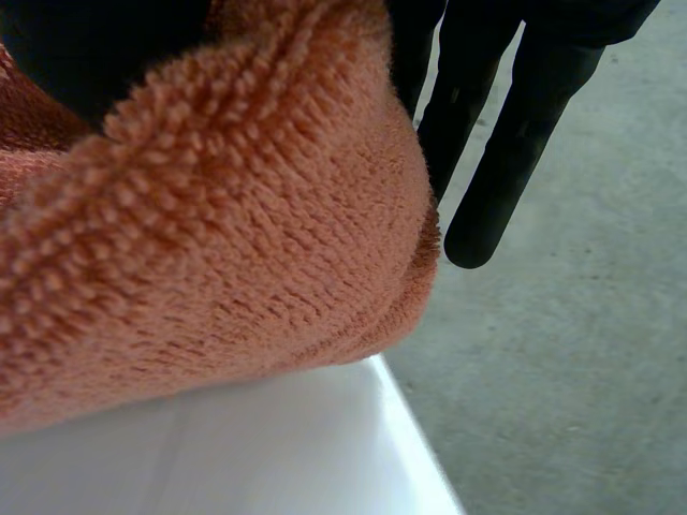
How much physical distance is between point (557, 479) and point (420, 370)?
304mm

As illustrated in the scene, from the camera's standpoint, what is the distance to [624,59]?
49.0 centimetres

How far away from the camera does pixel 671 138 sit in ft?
1.716

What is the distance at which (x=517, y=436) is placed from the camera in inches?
23.70

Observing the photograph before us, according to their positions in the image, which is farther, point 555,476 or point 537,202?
point 555,476

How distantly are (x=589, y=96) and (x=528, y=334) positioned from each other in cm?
30.5

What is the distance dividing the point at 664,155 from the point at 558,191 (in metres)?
0.148

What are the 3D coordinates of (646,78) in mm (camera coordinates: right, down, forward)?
(366, -209, 500)

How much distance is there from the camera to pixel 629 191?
1.748 ft

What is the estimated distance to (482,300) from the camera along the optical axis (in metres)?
0.540

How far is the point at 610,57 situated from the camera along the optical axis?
1.597 feet

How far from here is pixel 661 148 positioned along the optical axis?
52.4 centimetres

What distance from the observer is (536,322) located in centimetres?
56.0

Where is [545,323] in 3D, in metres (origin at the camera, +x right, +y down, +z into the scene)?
(0.275, 0.093, 0.562)

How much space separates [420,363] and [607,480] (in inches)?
15.16

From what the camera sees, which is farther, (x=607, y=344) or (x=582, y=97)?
(x=607, y=344)

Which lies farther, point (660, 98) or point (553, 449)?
point (553, 449)
